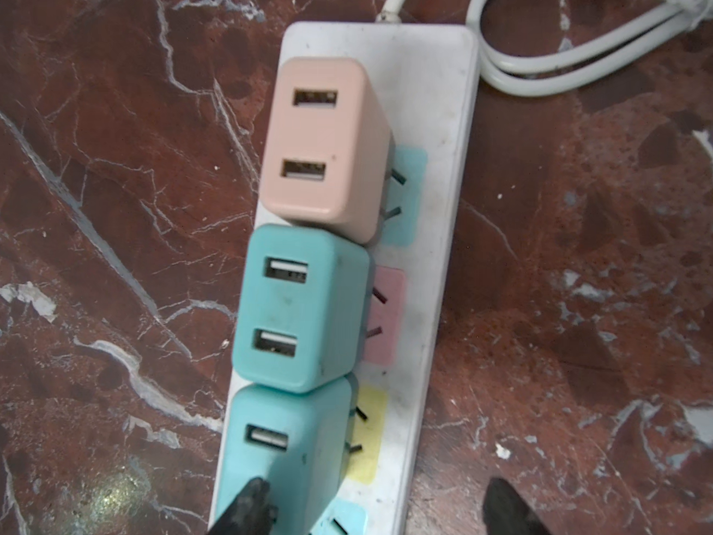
Q1. Between the teal adapter at [300, 305] and the power strip, which has the smaller pixel column number, counting from the image's left edge: the teal adapter at [300, 305] or the power strip?
A. the power strip
B. the teal adapter
A1. B

Q2. After the wrist spins the camera half a turn around its viewing axis, where would the pink adapter at [322, 142] be relative to the power strip: right or left?
A. right
B. left
A2. A

